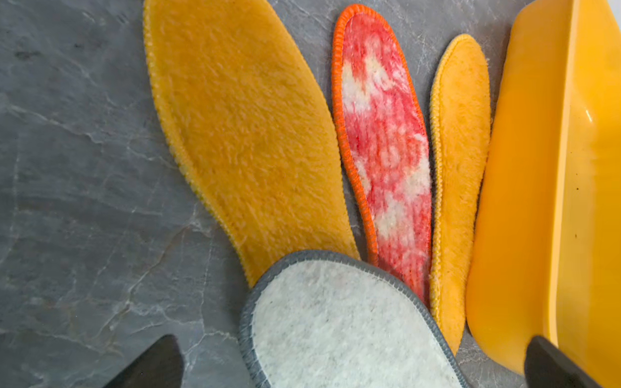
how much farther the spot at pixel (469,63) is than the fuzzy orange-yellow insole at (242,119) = 10.0cm
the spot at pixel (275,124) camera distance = 16.2cm
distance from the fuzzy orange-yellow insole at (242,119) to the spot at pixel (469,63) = 20.2cm
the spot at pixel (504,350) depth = 21.3cm
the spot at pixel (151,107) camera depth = 14.3cm
